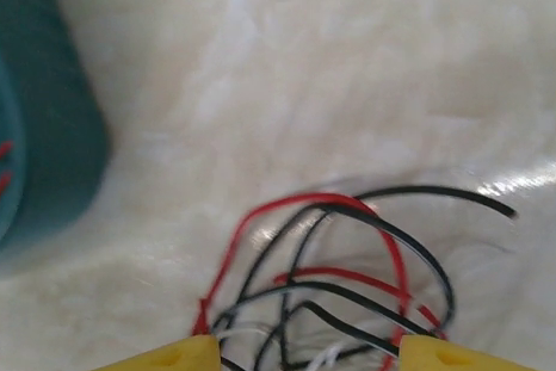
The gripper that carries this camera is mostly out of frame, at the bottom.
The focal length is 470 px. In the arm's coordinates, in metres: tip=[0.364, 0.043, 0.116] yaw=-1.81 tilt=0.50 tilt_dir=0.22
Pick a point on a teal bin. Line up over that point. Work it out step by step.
Teal bin: at (8, 93)
Where the gripper would land: (368, 264)
Offset right in the picture ≈ -0.110 m
Offset up in the picture ≈ 0.065 m
Picture right, in the arm's axes = (cos(yaw), sin(yaw)) = (cos(-1.81), sin(-1.81)) = (-0.237, -0.972)
Picture up, in the arm's axes = (-sin(yaw), cos(yaw)) = (0.972, -0.237)
Move = offset right * picture right + offset up * picture up = -0.110 * (-0.237, -0.972) + 0.065 * (0.972, -0.237) = (0.089, 0.092) m
Goal = tip + move = (0.364, 0.043) + (0.089, 0.092) = (0.453, 0.135) m
Distance to move = sqrt(0.089^2 + 0.092^2) = 0.128 m
Already lined up (within 0.02 m)? 0.128 >= 0.02, so no
